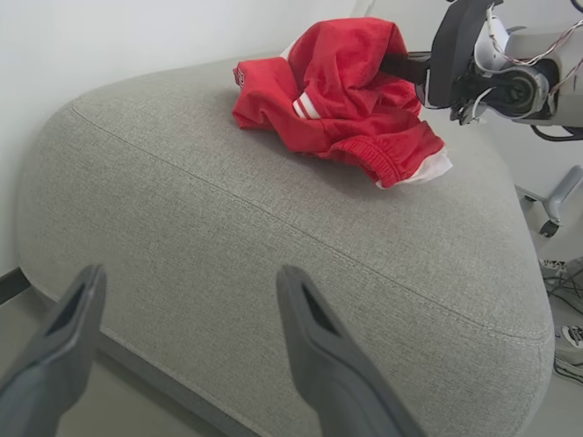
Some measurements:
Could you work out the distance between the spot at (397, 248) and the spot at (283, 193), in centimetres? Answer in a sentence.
In the real scene, the spot at (397, 248) and the spot at (283, 193) are separated by 10.9 centimetres, point to point.
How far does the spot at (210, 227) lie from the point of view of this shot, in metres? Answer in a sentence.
The spot at (210, 227) appears at a camera distance of 0.377 metres.
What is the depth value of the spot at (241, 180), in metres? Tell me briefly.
The spot at (241, 180) is at a depth of 0.393 metres.
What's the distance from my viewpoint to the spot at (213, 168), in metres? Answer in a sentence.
The spot at (213, 168) lies at roughly 0.393 metres from the camera.
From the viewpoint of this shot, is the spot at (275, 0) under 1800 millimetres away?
yes
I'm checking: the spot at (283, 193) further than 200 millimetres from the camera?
yes
